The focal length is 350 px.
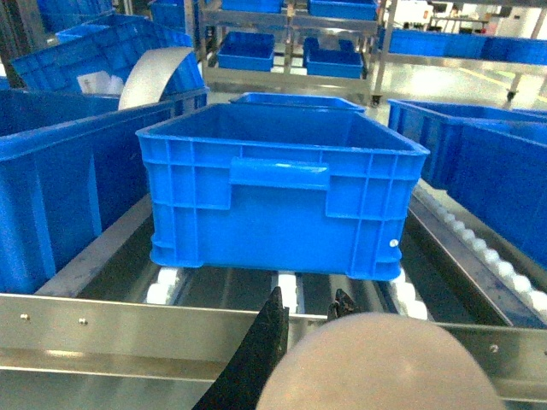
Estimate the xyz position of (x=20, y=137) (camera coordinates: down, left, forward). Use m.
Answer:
(-0.069, 0.238, 0.310)

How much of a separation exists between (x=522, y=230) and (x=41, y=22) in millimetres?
1154

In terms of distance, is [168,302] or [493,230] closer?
[168,302]

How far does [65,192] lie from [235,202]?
0.628 feet

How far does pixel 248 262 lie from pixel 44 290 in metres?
0.211

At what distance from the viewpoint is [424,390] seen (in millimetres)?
62

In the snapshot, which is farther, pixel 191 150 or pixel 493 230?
pixel 493 230

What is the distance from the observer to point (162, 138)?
1.131ft

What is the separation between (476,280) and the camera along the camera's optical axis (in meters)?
0.419

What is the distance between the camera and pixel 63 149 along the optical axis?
36.7 centimetres

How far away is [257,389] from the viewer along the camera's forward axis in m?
0.069

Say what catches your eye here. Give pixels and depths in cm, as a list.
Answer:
- beige rounded tray (385,363): 6.4 cm

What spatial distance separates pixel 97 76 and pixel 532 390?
997 millimetres

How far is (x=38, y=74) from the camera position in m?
0.770

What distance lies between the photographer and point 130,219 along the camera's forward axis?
489 mm

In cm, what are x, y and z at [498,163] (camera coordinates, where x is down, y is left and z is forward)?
(-8.7, -37.9, 60.3)

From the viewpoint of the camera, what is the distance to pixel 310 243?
399mm

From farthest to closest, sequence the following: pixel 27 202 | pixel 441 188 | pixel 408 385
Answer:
pixel 441 188 > pixel 27 202 > pixel 408 385
